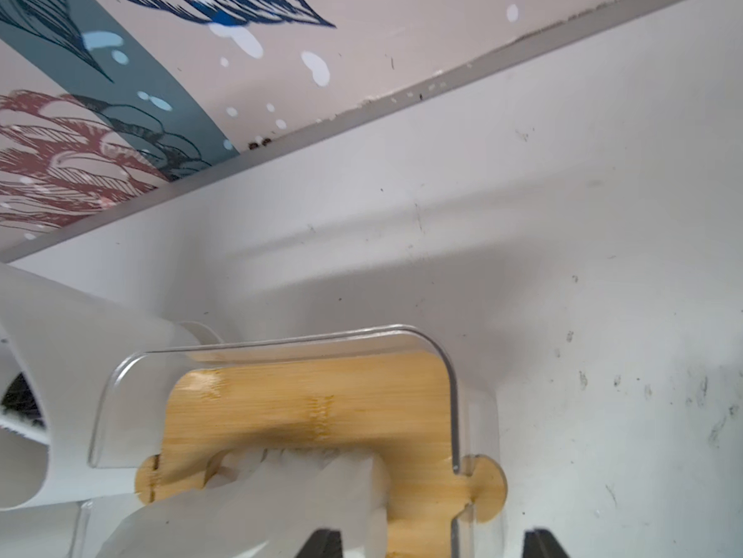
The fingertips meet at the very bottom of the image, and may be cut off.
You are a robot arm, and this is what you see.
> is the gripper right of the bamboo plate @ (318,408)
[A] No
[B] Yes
B
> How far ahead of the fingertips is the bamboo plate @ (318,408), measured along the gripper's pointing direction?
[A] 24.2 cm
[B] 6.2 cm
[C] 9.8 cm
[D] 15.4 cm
C
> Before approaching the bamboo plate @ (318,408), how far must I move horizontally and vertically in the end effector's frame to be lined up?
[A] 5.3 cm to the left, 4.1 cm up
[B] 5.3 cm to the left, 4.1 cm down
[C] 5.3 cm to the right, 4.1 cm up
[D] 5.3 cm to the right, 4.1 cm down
B
